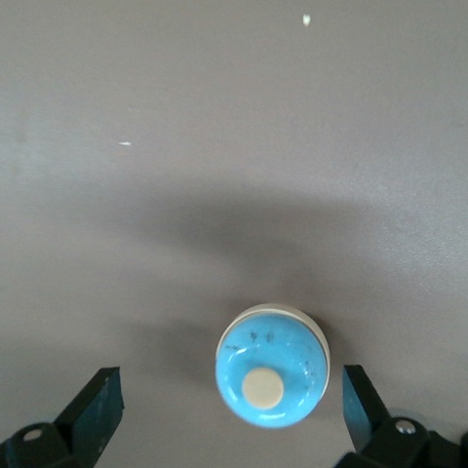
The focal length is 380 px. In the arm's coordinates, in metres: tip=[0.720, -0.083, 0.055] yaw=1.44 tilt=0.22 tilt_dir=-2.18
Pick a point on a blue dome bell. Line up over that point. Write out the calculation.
Blue dome bell: at (271, 378)
Where the gripper would land: (242, 357)
Offset right in the picture ~ 0.014 m
Offset up in the picture ~ -0.009 m
Picture right, in the arm's axes = (cos(yaw), sin(yaw)) = (cos(1.44), sin(1.44)) = (0.130, 0.991)
Picture up, in the arm's axes = (-sin(yaw), cos(yaw)) = (-0.991, 0.130)
Move = offset right * picture right + offset up * picture up = 0.014 * (0.130, 0.991) + (-0.009) * (-0.991, 0.130) = (0.011, 0.013) m
Target = tip + move = (0.720, -0.083) + (0.011, 0.013) = (0.731, -0.070) m
Distance to move = sqrt(0.011**2 + 0.013**2) = 0.017 m
Lined up to begin with (within 0.02 m)? 0.017 < 0.02, so yes
